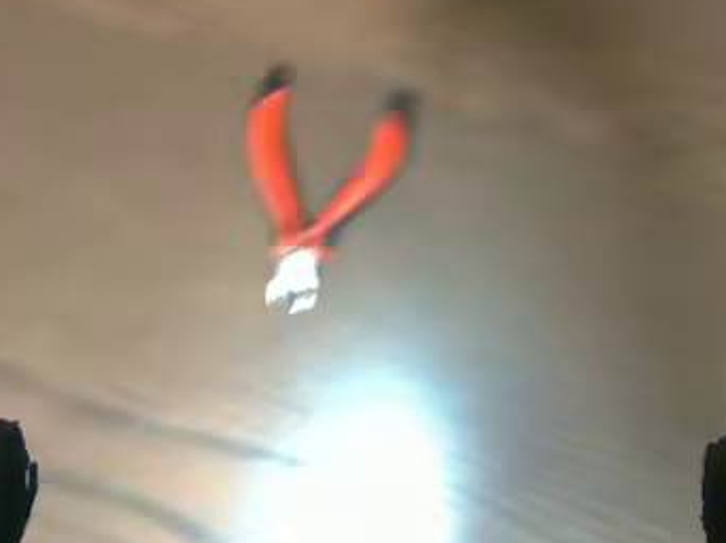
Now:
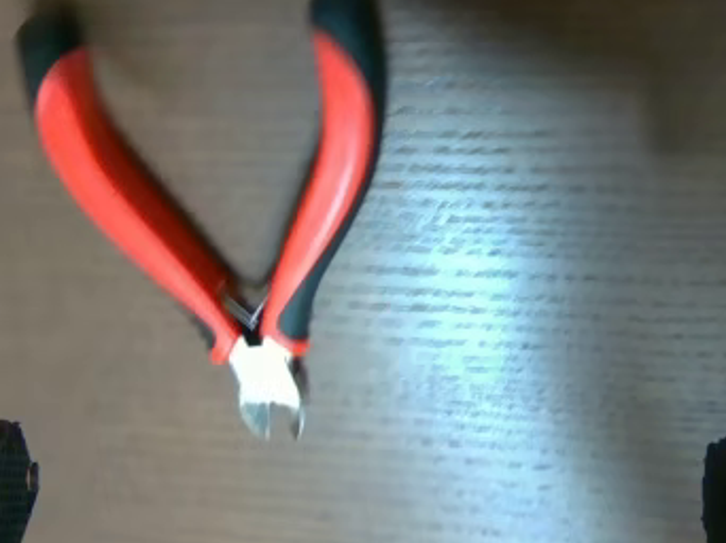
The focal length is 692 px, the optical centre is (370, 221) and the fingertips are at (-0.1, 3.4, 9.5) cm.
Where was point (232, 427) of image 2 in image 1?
[261, 301]
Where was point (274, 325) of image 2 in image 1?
[315, 237]
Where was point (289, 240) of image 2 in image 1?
[340, 196]
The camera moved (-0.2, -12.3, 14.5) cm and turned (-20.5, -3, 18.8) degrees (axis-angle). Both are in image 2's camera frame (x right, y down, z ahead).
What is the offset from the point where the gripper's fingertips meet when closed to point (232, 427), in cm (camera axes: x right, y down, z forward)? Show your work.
In image 1: (261, 301)
Lens distortion: small
Corrected for the turn = (261, 301) rotated by (20.5, 3, -18.8) degrees = (287, 80)
Parallax in y = 80 - 427 = -347 px
Pixels from centre = 80 - 221 = -141 px
Depth = (focal length × move down - pixels from centre × move ahead) / parallax = (692 × (-12.3) - (-141) × 14.5) / (-347) = (-8511.6 - (-2044.5)) / (-347) = -6467.1 / (-347) = 18.6 cm
Right of the camera = (x - centre x) × depth / focal length = (232 - 370) × 18.6 / 692 = -3.7 cm
Down from the camera = (y - centre y) × depth / focal length = (427 - 221) × 18.6 / 692 = 5.5 cm
Offset = (right, down, depth) - fingertips = (-3.7, 5.5, 18.6) - (-0.1, 3.4, 9.5) = (-3.6, 2.1, 9.1) cm
If I closed now, would that point be between the fingertips? no
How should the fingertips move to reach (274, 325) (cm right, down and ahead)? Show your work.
In image 1: (315, 237)
Lens distortion: small
Corrected for the turn = (315, 237) rotated by (20.5, 3, -18.8) degrees = (316, -2)
Parallax in y = -2 - 325 = -327 px
Pixels from centre = -2 - 221 = -223 px
Depth = (focal length × move down - pixels from centre × move ahead) / parallax = (692 × (-12.3) - (-223) × 14.5) / (-327) = (-8511.6 - (-3233.5)) / (-327) = -5278.1 / (-327) = 16.1 cm
Right of the camera = (x - centre x) × depth / focal length = (274 - 370) × 16.1 / 692 = -2.2 cm
Down from the camera = (y - centre y) × depth / focal length = (325 - 221) × 16.1 / 692 = 2.4 cm
Offset = (right, down, depth) - fingertips = (-2.2, 2.4, 16.1) - (-0.1, 3.4, 9.5) = (-2.1, -1.0, 6.6) cm
If I closed now, would that point be between the fingertips? no
